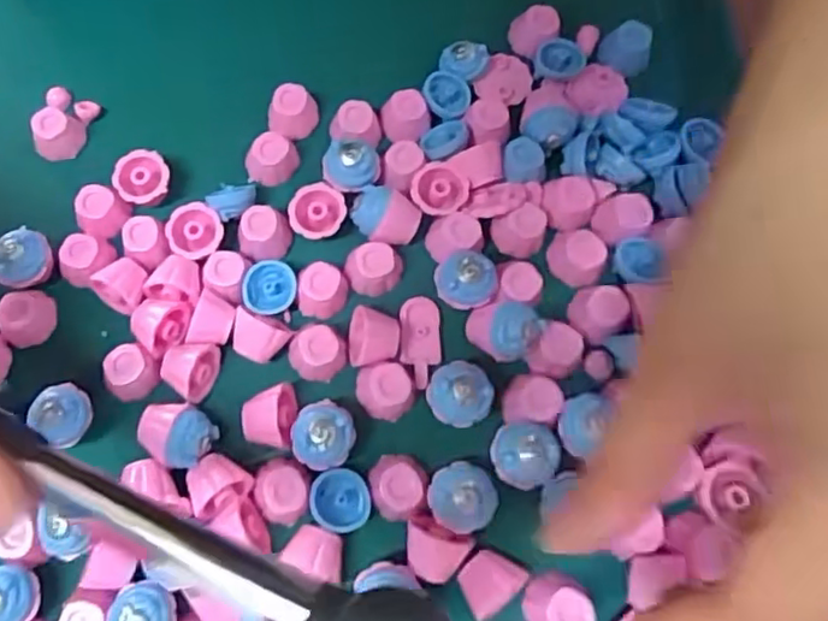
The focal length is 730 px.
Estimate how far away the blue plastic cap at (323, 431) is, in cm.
23.9
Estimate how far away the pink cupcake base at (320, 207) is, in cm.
27.0
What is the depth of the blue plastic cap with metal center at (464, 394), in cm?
24.1
